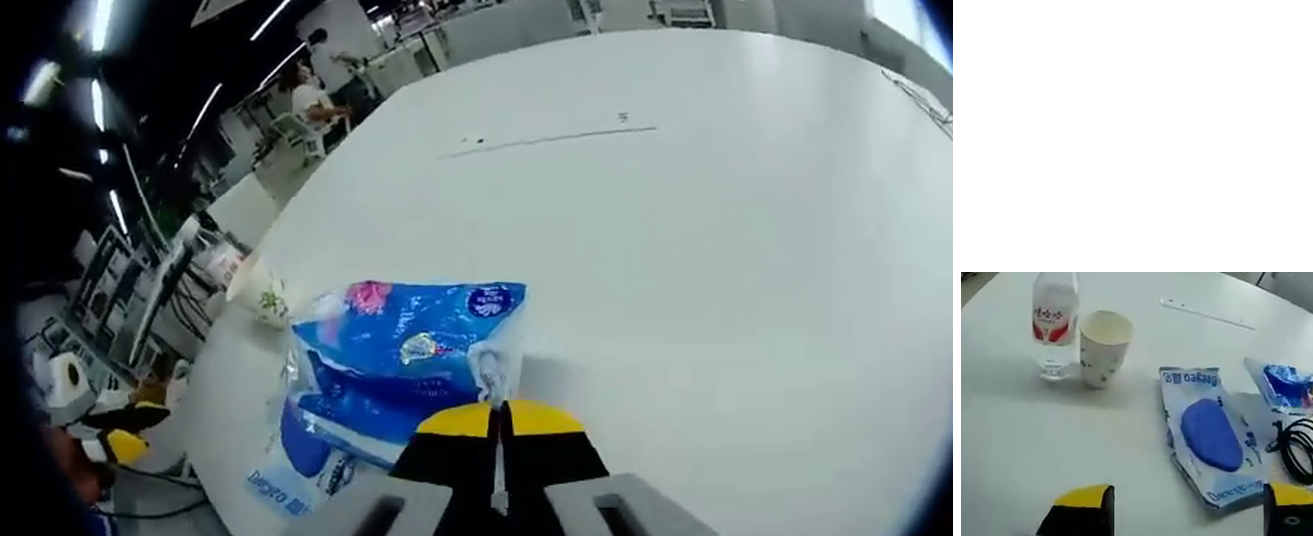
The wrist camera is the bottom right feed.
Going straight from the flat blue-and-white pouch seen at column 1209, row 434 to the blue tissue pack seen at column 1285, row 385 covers 14 centimetres.
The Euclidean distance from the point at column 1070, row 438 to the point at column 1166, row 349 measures 24 centimetres.
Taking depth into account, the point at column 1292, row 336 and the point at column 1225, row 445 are 65 centimetres apart.
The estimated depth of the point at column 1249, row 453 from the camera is 28 centimetres.
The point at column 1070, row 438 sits 25 centimetres from the camera.
